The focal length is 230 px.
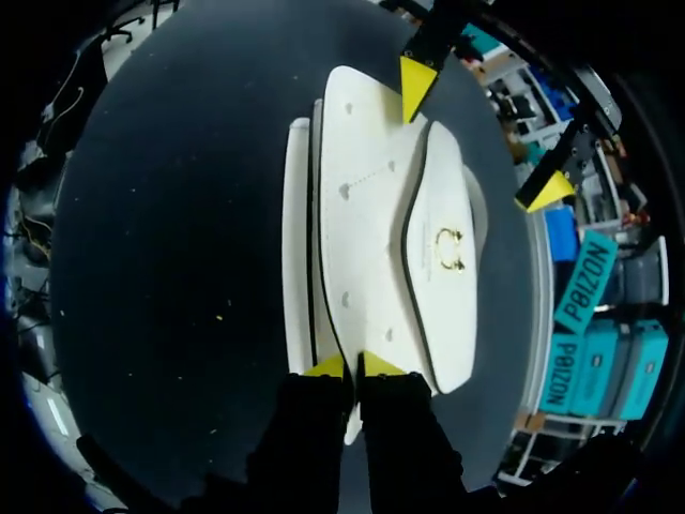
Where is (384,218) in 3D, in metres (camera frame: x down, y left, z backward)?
(-0.025, -0.016, -0.117)

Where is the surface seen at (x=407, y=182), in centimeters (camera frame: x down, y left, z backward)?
(-5.0, -3.2, -12.8)

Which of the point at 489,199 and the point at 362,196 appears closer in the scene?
the point at 362,196

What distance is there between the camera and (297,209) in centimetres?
13.3

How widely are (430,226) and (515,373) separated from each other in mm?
395

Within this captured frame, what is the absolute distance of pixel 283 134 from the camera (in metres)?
0.130

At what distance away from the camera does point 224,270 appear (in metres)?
0.108

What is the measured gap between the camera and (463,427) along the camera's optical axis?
0.219 meters

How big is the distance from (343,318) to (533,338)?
90.9cm

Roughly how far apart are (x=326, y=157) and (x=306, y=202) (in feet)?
0.143

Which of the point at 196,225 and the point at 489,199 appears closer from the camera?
the point at 196,225

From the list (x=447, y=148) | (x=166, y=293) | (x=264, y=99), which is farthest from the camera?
(x=447, y=148)

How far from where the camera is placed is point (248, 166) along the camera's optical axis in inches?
4.64

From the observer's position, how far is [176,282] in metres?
0.093

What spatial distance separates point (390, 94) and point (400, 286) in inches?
4.99

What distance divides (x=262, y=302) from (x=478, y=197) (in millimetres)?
270

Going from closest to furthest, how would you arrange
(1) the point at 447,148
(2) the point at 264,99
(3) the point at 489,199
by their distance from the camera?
1. (2) the point at 264,99
2. (1) the point at 447,148
3. (3) the point at 489,199

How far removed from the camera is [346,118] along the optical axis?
103 mm

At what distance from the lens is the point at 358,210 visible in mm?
107

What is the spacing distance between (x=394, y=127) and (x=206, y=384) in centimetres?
19.0

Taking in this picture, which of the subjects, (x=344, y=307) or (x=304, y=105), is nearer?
(x=344, y=307)

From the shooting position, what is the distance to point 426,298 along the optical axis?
0.125 metres

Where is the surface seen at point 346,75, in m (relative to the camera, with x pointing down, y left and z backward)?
(-0.116, 0.005, -0.102)
